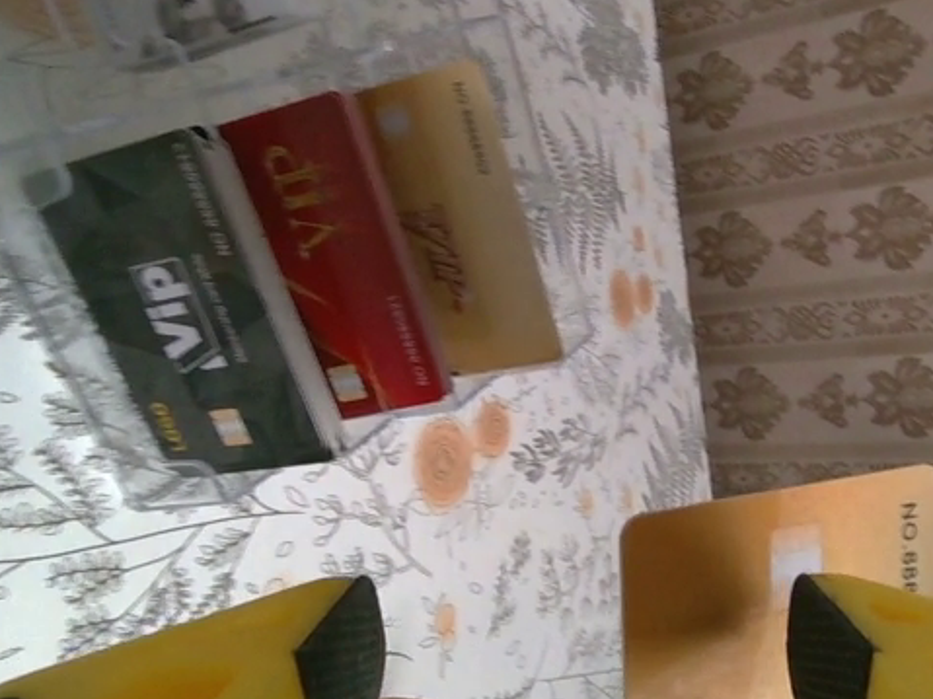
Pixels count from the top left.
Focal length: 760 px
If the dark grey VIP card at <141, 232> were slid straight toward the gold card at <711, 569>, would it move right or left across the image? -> right
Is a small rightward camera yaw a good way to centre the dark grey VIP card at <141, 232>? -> no
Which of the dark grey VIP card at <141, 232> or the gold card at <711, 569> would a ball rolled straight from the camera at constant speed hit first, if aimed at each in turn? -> the gold card
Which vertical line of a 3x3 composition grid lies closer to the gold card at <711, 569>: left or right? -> right
